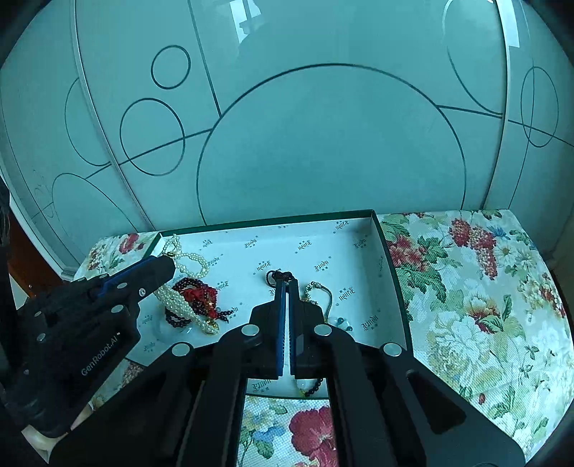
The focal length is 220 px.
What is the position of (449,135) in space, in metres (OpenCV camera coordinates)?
(0.245, -0.145, 0.245)

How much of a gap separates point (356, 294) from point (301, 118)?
229mm

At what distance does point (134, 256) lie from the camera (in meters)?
0.35

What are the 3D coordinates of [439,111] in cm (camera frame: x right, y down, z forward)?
(21.6, -17.1, 22.5)

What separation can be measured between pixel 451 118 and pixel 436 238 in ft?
0.60

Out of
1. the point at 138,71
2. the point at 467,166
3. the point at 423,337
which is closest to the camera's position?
the point at 423,337

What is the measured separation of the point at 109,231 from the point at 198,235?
404 millimetres

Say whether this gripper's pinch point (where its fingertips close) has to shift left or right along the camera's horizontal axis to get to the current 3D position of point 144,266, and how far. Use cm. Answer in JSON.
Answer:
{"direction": "left", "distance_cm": 9.7}

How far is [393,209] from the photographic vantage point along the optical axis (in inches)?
13.62

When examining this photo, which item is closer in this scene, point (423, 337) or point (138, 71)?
point (423, 337)

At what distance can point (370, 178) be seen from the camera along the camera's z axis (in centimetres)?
31.6

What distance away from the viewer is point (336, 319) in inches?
7.98

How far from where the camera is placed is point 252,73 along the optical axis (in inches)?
9.08

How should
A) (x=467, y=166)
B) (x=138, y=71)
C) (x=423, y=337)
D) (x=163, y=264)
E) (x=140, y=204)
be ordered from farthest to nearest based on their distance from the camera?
(x=140, y=204) > (x=467, y=166) > (x=138, y=71) > (x=423, y=337) > (x=163, y=264)

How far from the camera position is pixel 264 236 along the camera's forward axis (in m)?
0.30

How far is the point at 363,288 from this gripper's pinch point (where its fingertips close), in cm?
12.7

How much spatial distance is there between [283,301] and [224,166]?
28.3 centimetres

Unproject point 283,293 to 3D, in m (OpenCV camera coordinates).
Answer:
(-0.002, 0.031, 0.108)

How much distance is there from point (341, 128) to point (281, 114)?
0.272ft

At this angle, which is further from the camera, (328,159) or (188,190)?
(188,190)

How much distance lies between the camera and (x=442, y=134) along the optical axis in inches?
9.72

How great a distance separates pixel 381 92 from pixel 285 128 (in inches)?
5.59

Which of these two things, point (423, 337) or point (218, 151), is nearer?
point (423, 337)

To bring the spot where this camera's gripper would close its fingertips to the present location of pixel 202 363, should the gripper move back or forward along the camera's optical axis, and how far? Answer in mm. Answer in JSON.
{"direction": "back", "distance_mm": 64}

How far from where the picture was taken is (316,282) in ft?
0.79

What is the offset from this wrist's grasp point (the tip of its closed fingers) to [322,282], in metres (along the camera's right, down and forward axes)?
(0.038, 0.020, 0.112)

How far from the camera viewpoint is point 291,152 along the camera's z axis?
0.30 m
